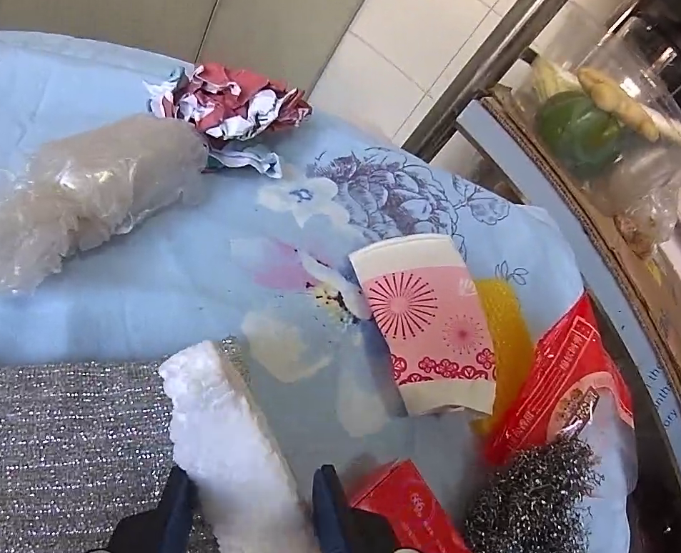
Question: What distance is point [430, 178] from the camera at? Roughly is fine.
Answer: approx. 28 centimeters

Question: What distance is point [250, 419] from the camera at? Roughly is fine.
Answer: approx. 10 centimeters

Question: What distance is point [104, 474] from the camera at? Roughly is fine.
Answer: approx. 10 centimeters

Question: What distance is point [93, 381] from the camera at? Roughly is fine.
Answer: approx. 12 centimeters

Question: What distance is point [36, 378] from the camera at? Roughly is fine.
Answer: approx. 11 centimeters

Question: What distance is point [517, 48] from the camera at? Roughly is fine.
Answer: approx. 40 centimeters

